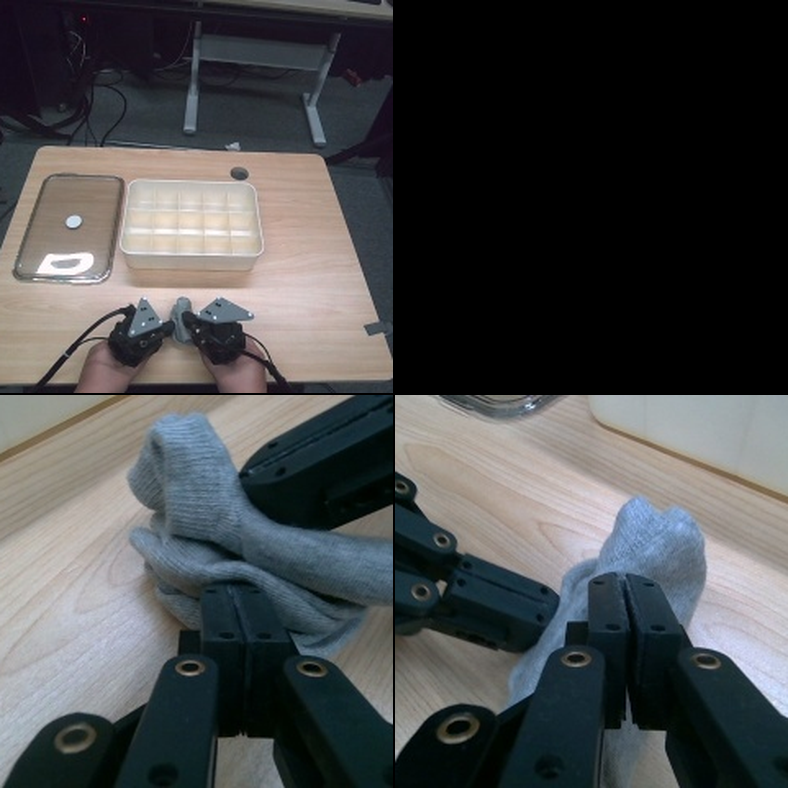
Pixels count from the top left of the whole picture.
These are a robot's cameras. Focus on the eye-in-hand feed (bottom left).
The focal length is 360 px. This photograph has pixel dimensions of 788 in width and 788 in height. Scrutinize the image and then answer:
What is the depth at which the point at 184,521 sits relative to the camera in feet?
0.300

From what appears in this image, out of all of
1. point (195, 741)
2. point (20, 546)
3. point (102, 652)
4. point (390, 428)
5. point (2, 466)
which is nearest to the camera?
point (195, 741)

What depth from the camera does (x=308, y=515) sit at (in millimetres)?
91

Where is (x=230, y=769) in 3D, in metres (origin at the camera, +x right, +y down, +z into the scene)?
(0.009, 0.050, 0.099)

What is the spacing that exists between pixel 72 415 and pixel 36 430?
0.067 feet

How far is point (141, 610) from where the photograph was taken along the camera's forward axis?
0.125m

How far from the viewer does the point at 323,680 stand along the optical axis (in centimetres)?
6.0

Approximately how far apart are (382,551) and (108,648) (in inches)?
3.33

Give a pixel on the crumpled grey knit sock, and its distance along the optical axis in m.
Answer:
(257, 549), 0.095 m

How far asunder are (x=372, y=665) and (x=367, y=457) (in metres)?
0.071

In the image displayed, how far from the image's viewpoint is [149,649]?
11.7cm

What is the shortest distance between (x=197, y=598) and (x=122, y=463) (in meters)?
0.093

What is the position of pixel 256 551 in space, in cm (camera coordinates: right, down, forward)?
(1.6, -1.1, 9.5)

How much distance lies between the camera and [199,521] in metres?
0.093

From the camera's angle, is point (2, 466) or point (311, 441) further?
point (2, 466)

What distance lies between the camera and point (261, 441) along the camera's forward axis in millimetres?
182

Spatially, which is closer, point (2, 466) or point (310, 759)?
point (310, 759)

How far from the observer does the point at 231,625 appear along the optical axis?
0.075 meters
